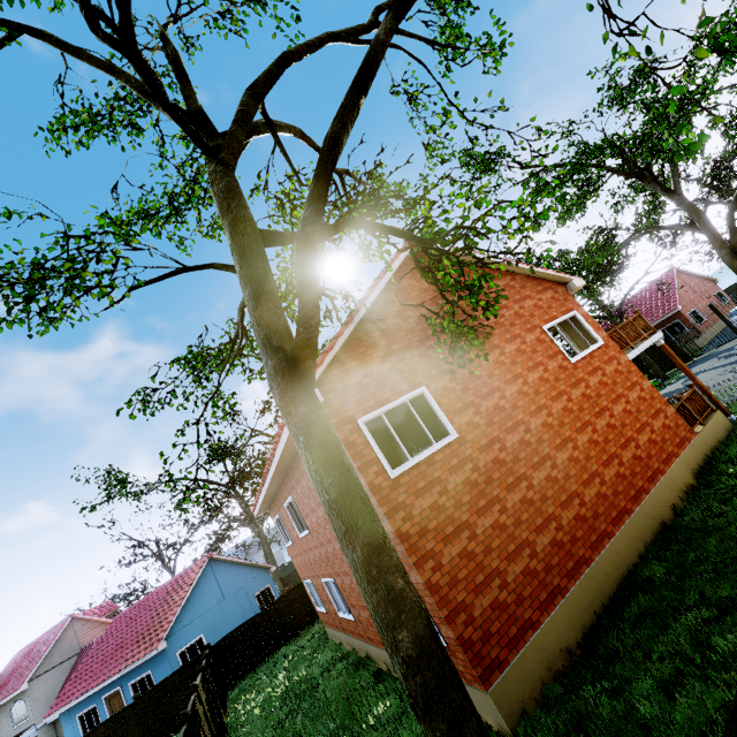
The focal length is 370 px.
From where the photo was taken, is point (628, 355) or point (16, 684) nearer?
point (628, 355)

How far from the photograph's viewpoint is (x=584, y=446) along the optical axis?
31.2ft

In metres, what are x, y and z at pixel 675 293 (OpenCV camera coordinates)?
(27.30, -6.71, 32.78)

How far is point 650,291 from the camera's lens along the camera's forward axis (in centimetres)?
3619

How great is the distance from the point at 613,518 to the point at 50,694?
42741 mm

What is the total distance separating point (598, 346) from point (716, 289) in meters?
37.4

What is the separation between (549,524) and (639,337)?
28.8 feet

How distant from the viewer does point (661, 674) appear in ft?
17.8

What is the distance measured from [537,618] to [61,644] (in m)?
42.1

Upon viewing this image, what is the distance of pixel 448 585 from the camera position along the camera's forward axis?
678 centimetres

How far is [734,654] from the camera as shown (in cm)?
516

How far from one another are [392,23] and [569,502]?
30.7 feet

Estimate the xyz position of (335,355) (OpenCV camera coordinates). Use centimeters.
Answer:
(-75, -30, 845)

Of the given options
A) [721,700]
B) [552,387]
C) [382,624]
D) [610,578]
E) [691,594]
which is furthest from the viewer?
[552,387]

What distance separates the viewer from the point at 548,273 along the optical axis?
12391mm

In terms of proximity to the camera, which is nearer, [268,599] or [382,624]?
[382,624]

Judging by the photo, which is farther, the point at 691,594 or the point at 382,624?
the point at 691,594

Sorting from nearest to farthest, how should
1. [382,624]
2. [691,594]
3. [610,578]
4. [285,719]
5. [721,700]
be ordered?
[382,624] < [721,700] < [691,594] < [610,578] < [285,719]

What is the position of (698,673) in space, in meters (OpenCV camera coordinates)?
(4.63, 4.28, 5.18)

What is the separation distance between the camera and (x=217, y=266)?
7750 millimetres

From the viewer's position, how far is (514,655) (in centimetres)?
655

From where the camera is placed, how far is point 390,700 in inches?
359

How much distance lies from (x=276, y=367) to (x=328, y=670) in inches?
522
